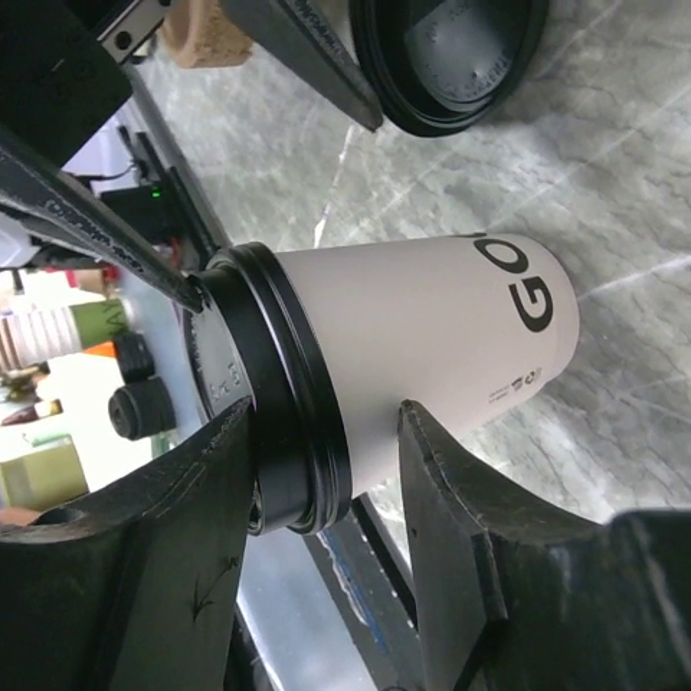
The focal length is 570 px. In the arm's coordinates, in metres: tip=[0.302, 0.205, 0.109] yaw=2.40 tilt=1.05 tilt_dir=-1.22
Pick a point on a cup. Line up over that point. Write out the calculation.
Cup: pixel (458, 324)
Where the gripper would land: (526, 343)
Error right in the image ≈ -0.001 m
Error up in the image ≈ 0.014 m
Image right, in the arm's axes = (cos(yaw), sin(yaw)) = (cos(2.40), sin(2.40)) = (-0.737, 0.675)
Image up, in the arm's axes = (-sin(yaw), cos(yaw)) = (-0.675, -0.737)
Move = error right × image right + error up × image up = -0.001 × (-0.737, 0.675) + 0.014 × (-0.675, -0.737) = (-0.009, -0.011) m
Goal = tip + move = (0.302, 0.205) + (-0.009, -0.011) = (0.293, 0.194) m
Distance to move = √((-0.009)² + (-0.011)²) = 0.014 m
Lined up to begin with (within 0.02 m)? 0.014 < 0.02, so yes
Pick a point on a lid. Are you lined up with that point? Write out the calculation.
Lid: pixel (442, 61)
Where the gripper would land: (526, 343)
Error right in the image ≈ -0.075 m
Error up in the image ≈ 0.083 m
Image right, in the arm's axes = (cos(yaw), sin(yaw)) = (cos(2.40), sin(2.40)) = (-0.737, 0.675)
Image up, in the arm's axes = (-sin(yaw), cos(yaw)) = (-0.675, -0.737)
Move = error right × image right + error up × image up = -0.075 × (-0.737, 0.675) + 0.083 × (-0.675, -0.737) = (-0.001, -0.112) m
Goal = tip + move = (0.302, 0.205) + (-0.001, -0.112) = (0.301, 0.093) m
Distance to move = √((-0.001)² + (-0.112)²) = 0.112 m
Lined up (within 0.02 m)? 0.112 ≥ 0.02, so no
